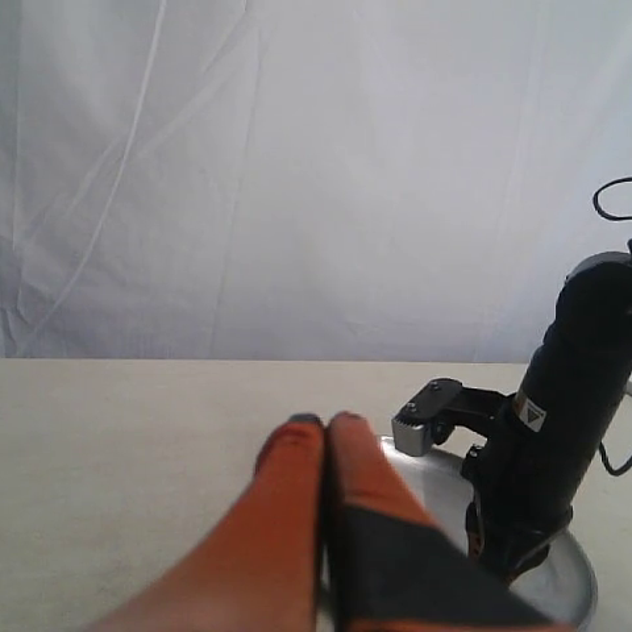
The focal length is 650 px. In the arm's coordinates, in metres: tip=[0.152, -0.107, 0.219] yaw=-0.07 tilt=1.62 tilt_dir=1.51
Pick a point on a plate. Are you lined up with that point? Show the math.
Plate: at (581, 594)
Going straight down, the gripper lands: below the image
Error right in the image ≈ 0.247 m
Error up in the image ≈ 0.268 m
Image right, in the arm's axes = (cos(yaw), sin(yaw)) = (cos(-0.07), sin(-0.07)) = (0.998, -0.070)
Image up, in the arm's axes = (-sin(yaw), cos(yaw)) = (0.070, 0.998)
Move = error right × image right + error up × image up = 0.247 × (0.998, -0.070) + 0.268 × (0.070, 0.998) = (0.265, 0.250) m
Target = tip + move = (0.152, -0.107) + (0.265, 0.250) = (0.417, 0.143) m
Distance to move = √(0.265² + 0.250²) = 0.364 m
Lined up (within 0.02 m)? 0.364 ≥ 0.02, so no
